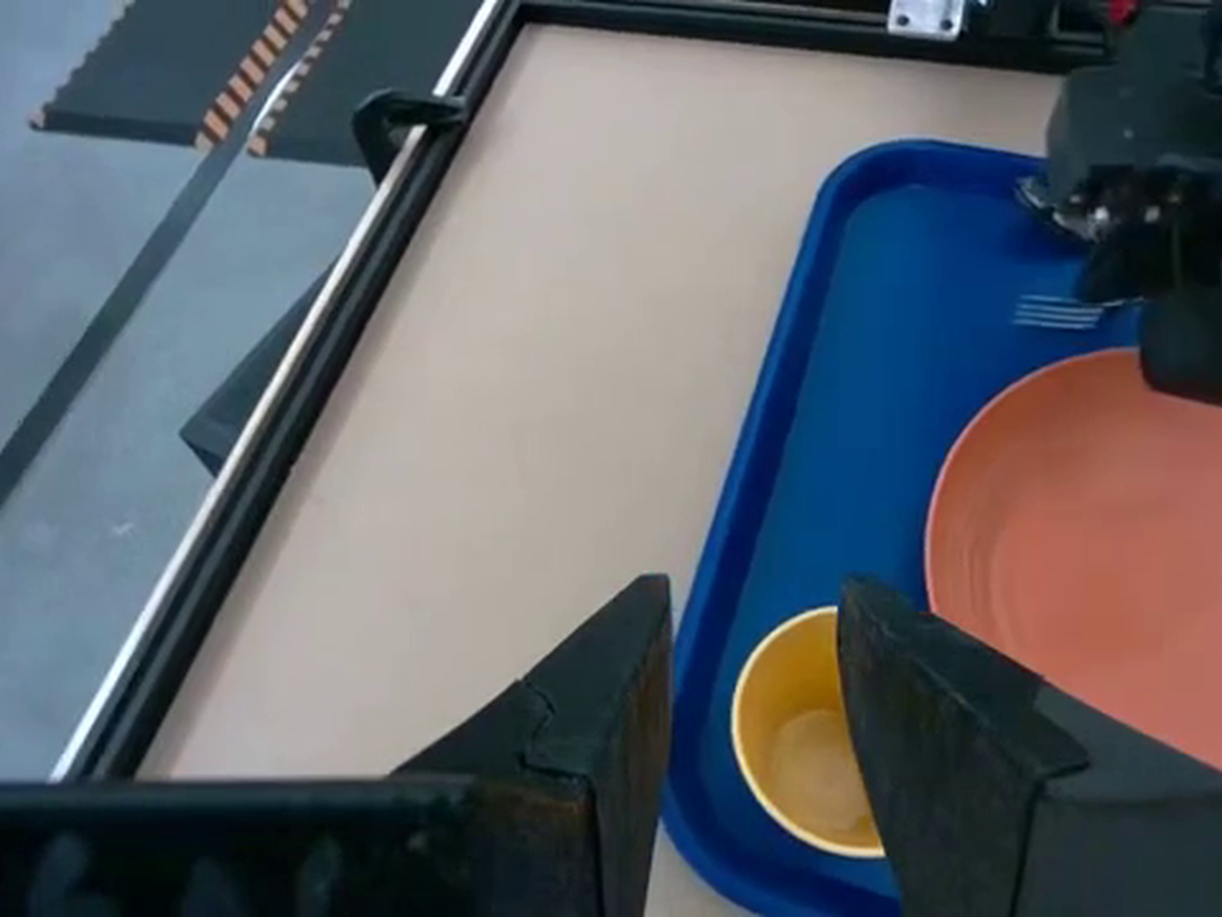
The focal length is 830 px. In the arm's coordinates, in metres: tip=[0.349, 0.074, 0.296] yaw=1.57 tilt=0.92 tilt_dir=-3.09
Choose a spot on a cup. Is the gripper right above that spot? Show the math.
Cup: at (790, 734)
Where the gripper would land: (753, 873)
Gap right in the image ~ 0.019 m
Gap up in the image ~ 0.056 m
Image right, in the arm's axes = (cos(yaw), sin(yaw)) = (cos(1.57), sin(1.57)) = (0.001, 1.000)
Image up, in the arm's axes = (-sin(yaw), cos(yaw)) = (-1.000, 0.001)
Move = gap right * image right + gap up * image up = 0.019 * (0.001, 1.000) + 0.056 * (-1.000, 0.001) = (-0.056, 0.019) m
Target = tip + move = (0.349, 0.074) + (-0.056, 0.019) = (0.293, 0.093) m
Length of the move = sqrt((-0.056)**2 + 0.019**2) = 0.059 m
Lined up (within 0.02 m)? 0.059 >= 0.02, so no
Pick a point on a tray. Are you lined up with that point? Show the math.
Tray: at (897, 342)
Where the gripper would land: (753, 873)
Gap right in the image ~ 0.097 m
Gap up in the image ~ 0.279 m
Image right, in the arm's axes = (cos(yaw), sin(yaw)) = (cos(1.57), sin(1.57)) = (0.001, 1.000)
Image up, in the arm's axes = (-sin(yaw), cos(yaw)) = (-1.000, 0.001)
Move = gap right * image right + gap up * image up = 0.097 * (0.001, 1.000) + 0.279 * (-1.000, 0.001) = (-0.279, 0.097) m
Target = tip + move = (0.349, 0.074) + (-0.279, 0.097) = (0.070, 0.171) m
Length of the move = sqrt((-0.279)**2 + 0.097**2) = 0.295 m
Lined up (within 0.02 m)? 0.295 >= 0.02, so no
